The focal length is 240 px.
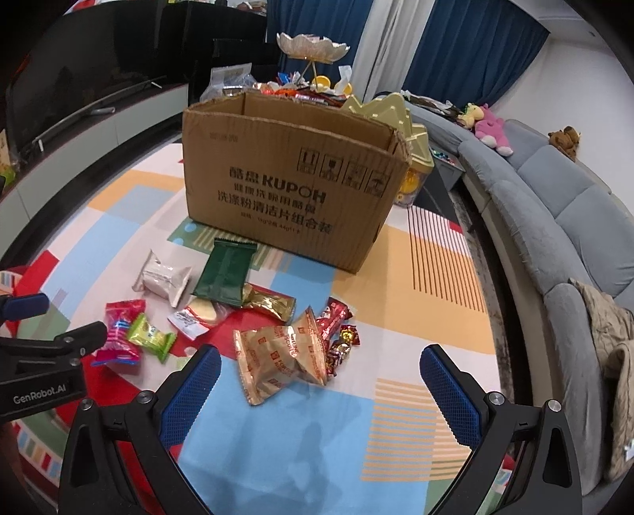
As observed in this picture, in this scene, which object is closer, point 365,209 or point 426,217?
point 365,209

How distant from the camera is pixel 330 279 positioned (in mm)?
287

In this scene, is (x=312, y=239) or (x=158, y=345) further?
(x=312, y=239)

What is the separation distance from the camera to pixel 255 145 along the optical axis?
7.86 inches

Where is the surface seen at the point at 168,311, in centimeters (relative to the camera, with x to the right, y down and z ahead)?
(-15.7, 4.0, 21.4)

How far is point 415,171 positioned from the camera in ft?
1.220

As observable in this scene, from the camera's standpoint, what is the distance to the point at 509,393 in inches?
25.27

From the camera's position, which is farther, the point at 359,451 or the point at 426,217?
the point at 426,217

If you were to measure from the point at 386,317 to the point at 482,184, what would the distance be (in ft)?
4.336

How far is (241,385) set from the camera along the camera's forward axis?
190 mm

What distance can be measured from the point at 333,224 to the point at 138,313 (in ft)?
0.714

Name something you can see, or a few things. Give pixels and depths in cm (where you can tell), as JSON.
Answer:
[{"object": "gold tin", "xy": [412, 131], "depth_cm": 35.6}, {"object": "gold bar", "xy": [270, 303], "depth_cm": 23.7}, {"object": "grey sofa", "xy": [555, 206]}, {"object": "gold-brown snack bag", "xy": [281, 357], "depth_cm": 17.7}, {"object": "open cardboard box", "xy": [293, 186], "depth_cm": 22.5}]

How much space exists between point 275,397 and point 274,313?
0.081m

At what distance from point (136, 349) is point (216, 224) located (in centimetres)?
18.1

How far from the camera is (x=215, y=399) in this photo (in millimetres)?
176

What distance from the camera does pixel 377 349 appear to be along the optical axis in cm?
24.2

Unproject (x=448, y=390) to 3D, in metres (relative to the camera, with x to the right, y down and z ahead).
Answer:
(0.050, 0.046, 0.079)

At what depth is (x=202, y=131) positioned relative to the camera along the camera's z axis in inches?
7.64
